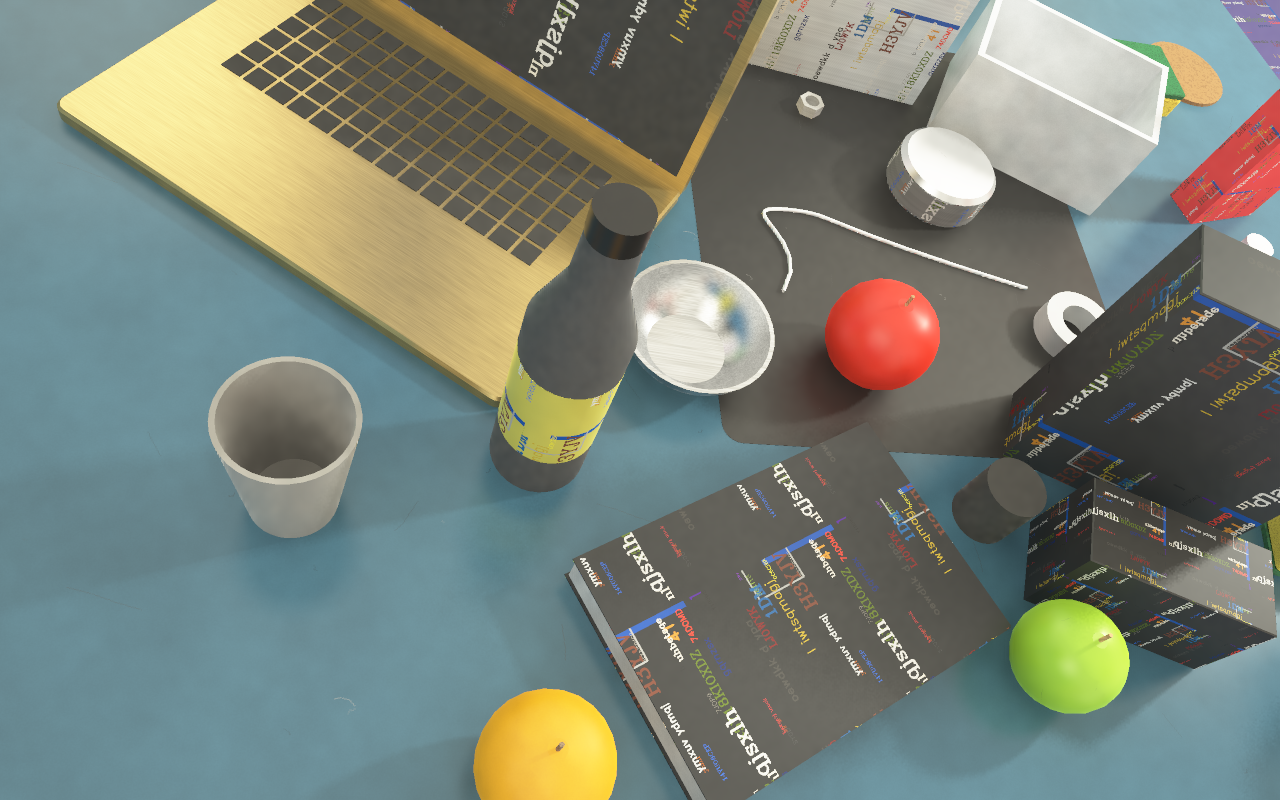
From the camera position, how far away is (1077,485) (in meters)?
0.724

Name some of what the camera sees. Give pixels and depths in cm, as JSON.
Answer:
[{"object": "coaster", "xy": [1193, 75], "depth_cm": 104.0}, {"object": "cylinder", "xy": [999, 500], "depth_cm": 64.9}]

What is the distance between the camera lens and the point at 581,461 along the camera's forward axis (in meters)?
0.610

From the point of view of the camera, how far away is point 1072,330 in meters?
0.811

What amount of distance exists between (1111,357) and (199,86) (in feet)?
2.070

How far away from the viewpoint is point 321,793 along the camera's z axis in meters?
0.506

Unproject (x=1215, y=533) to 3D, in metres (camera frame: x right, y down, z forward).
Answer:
(0.368, 0.085, 0.645)

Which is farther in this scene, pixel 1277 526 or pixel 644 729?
pixel 1277 526

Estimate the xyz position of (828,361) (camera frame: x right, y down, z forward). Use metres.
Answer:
(0.136, -0.028, 0.730)

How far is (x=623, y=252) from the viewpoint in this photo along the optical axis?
17.52 inches

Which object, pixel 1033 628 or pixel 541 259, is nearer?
pixel 1033 628

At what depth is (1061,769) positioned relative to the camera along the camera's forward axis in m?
0.615

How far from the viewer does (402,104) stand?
734mm

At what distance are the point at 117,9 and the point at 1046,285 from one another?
742mm

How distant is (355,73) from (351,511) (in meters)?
0.342

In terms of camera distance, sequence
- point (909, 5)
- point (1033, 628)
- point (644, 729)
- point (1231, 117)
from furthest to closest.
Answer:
point (1231, 117) → point (909, 5) → point (1033, 628) → point (644, 729)

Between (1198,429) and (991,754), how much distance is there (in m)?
0.244

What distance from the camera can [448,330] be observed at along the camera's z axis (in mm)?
647
